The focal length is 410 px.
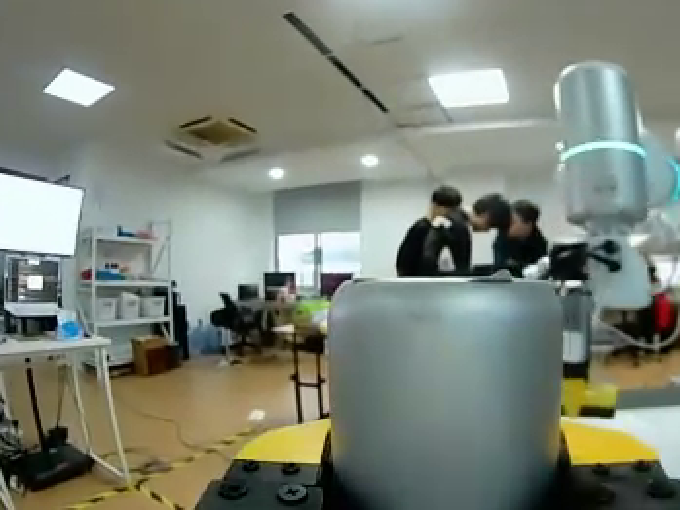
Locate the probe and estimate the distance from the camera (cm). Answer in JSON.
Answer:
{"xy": [445, 507], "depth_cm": 6.6}

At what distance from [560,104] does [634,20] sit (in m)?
2.464

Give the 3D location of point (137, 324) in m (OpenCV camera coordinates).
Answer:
(-2.407, 0.775, 4.362)

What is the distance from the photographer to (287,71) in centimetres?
300.5

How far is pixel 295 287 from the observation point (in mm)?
5862

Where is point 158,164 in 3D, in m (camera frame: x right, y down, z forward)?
(-2.383, -1.102, 4.864)

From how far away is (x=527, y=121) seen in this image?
362.4 centimetres

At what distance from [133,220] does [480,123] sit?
4109 mm

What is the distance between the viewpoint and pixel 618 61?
2.325m

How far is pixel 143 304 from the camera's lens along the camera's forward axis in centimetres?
441.0

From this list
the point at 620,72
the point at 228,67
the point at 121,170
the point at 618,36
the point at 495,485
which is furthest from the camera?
the point at 121,170

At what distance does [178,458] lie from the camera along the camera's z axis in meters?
2.101

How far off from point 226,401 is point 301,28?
114.32 inches

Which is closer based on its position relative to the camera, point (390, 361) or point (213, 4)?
point (390, 361)

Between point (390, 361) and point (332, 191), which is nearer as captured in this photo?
point (390, 361)

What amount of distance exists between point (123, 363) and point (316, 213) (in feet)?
10.777

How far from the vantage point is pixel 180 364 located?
4.571 m

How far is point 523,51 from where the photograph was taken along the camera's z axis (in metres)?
2.491
